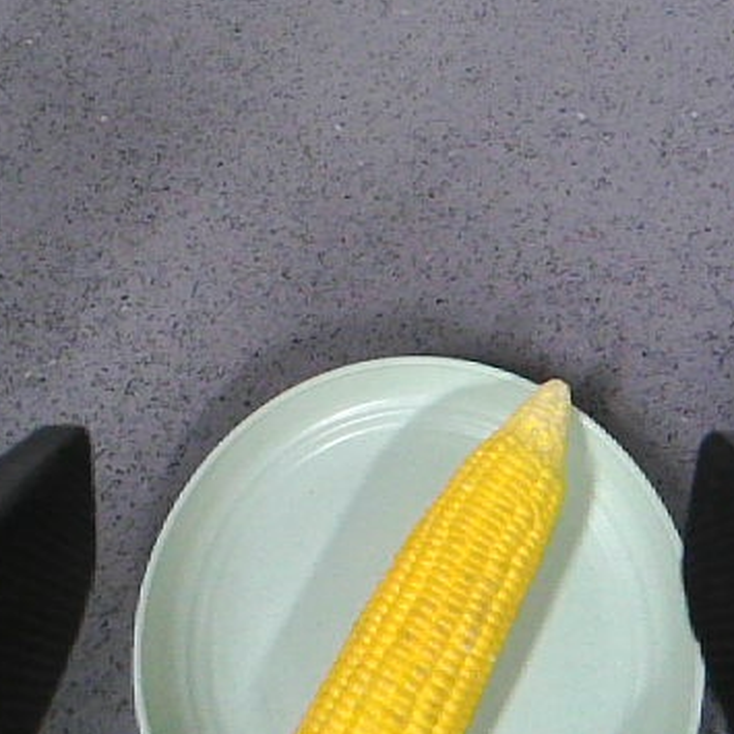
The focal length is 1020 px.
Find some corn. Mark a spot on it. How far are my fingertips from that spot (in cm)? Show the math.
Where the fingertips would meet: at (403, 506), depth ≈ 12.0 cm
Corn: at (391, 710), depth ≈ 31.8 cm
Ahead = object depth − fingertip depth = 31.8 − 12.0 = 19.8 cm
Right of the fingertips ≈ -0.3 cm
Down from the fingertips ≈ 11.2 cm
Total distance = √(ahead² + right² + down²) = √(19.8² + (-0.3)² + 11.2²) = 22.8 cm
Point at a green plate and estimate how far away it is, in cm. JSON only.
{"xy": [282, 534], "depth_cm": 39.0}
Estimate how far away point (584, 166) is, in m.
0.465
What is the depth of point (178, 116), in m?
0.496
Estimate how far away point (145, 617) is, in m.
0.363
